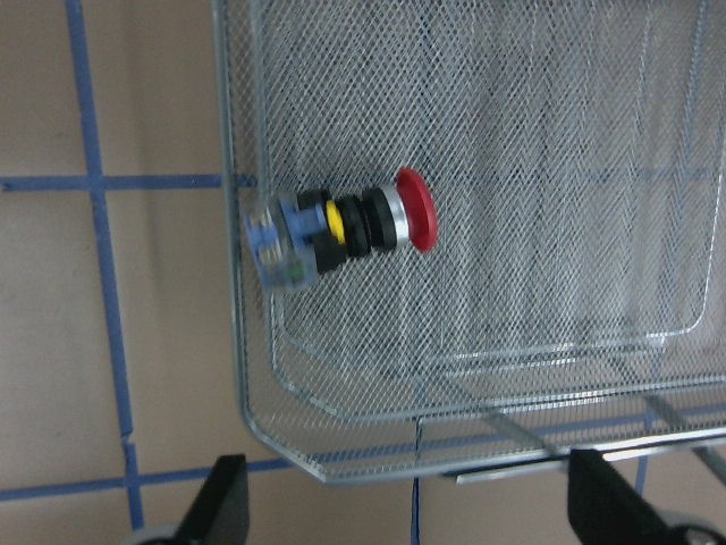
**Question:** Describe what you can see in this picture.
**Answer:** A silver wire mesh basket sits on a tan tiled surface with blue lines between the tiles. Inside it lies an emergency-stop style push button with a red head, a black and yellow body and a clear and blue rear section. Two dark gripper tips show at the bottom edge of the view.

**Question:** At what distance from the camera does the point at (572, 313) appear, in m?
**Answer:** 0.420 m

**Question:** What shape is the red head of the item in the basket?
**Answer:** It is a round, mushroom-like disc.

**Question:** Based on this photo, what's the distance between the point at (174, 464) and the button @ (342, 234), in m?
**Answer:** 0.245 m

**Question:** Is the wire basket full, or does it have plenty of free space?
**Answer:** The basket has plenty of free space.

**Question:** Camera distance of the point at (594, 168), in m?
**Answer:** 0.397 m

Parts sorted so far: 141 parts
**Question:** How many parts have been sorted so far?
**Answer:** 141 parts

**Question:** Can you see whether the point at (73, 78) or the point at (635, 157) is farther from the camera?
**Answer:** The point at (635, 157)

